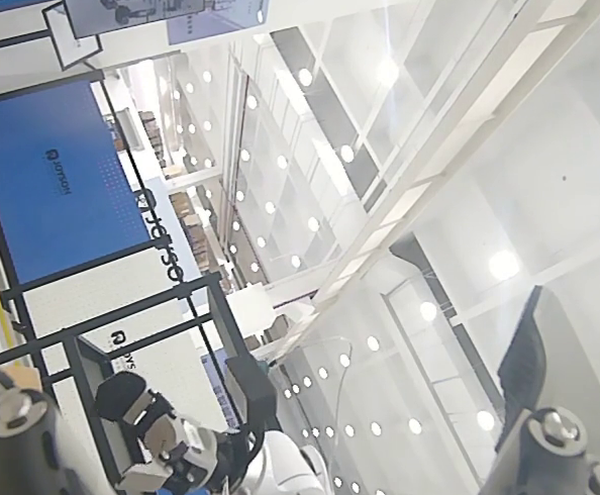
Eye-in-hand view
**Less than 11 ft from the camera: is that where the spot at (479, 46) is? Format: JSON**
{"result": false}

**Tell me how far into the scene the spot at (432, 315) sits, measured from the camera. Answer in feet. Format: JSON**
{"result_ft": 19.7}

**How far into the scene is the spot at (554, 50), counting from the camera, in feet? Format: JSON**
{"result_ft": 15.3}

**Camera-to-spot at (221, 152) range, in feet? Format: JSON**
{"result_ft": 19.6}

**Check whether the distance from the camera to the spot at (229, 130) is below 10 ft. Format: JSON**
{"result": false}

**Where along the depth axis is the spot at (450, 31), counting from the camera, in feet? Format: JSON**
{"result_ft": 16.3}

